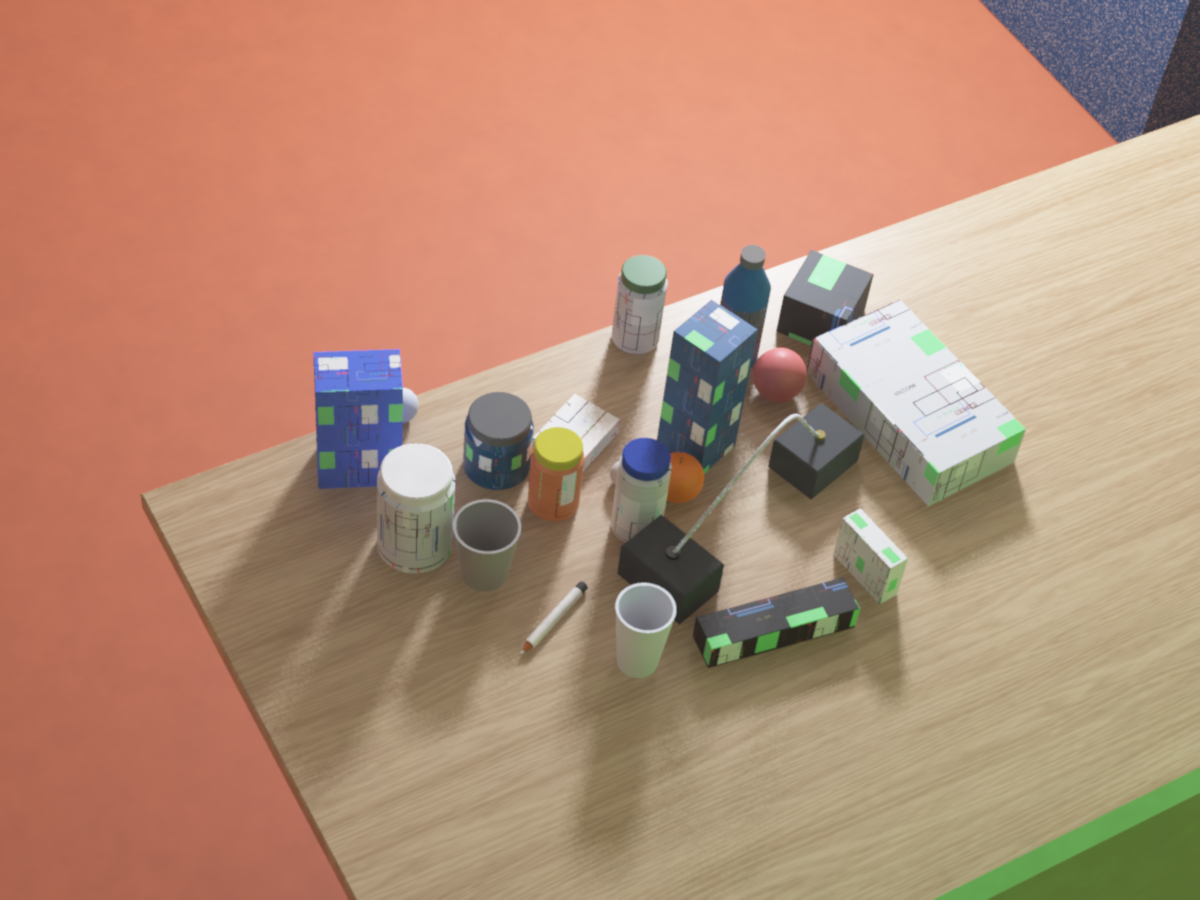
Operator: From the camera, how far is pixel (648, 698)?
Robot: 2.45 meters
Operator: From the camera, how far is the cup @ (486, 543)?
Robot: 2.54 meters
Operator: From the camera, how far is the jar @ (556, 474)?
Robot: 2.52 meters
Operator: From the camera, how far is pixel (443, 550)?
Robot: 2.52 meters
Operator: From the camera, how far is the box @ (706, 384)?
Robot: 2.54 meters
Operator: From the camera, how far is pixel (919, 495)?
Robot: 2.66 meters
